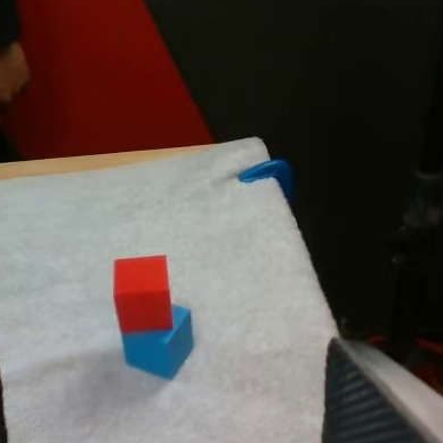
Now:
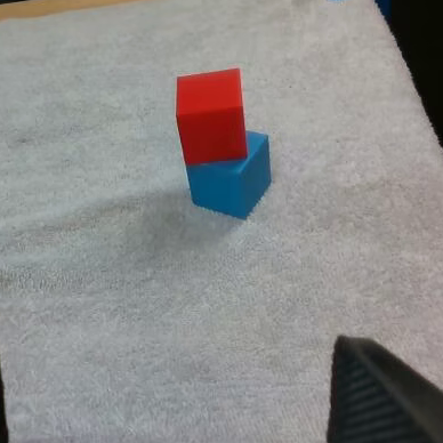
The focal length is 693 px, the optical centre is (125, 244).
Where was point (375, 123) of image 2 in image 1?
[279, 297]
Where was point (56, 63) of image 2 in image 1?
[6, 226]
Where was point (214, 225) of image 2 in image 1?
[144, 385]
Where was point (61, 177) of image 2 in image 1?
[8, 335]
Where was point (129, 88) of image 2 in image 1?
[71, 253]
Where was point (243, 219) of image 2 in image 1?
[170, 380]
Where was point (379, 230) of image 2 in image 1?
[283, 394]
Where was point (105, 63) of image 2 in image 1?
[50, 229]
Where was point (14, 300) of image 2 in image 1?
out of view
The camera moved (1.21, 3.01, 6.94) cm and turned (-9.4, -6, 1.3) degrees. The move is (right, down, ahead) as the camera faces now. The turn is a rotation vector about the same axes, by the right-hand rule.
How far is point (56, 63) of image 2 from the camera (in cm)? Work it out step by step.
Same point in image 1: (6, 226)
Lens distortion: small
Without the rotation = (6, 226) rotated by (9.4, 6, -1.3) degrees = (77, 113)
Shift in y = 113 - 63 = 50 px
Pixels from centre = 113 - 244 = -131 px
Depth = (focal length × move down - pixels from centre × move ahead) / shift = (693 × 3.01 - (-131) × 6.94) / 50 = (2085.93 - (-909.14)) / 50 = 2995.07 / 50 = 59.9 cm
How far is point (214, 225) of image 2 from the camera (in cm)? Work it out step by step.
Same point in image 1: (144, 385)
Lens distortion: small
Without the rotation = (144, 385) rotated by (9.4, 6, -1.3) degrees = (218, 269)
Shift in y = 269 - 225 = 44 px
Pixels from centre = 269 - 244 = 25 px
Depth = (focal length × move down - pixels from centre × move ahead) / shift = (693 × 3.01 - 25 × 6.94) / 44 = (2085.93 - 173.5) / 44 = 1912.43 / 44 = 43.5 cm
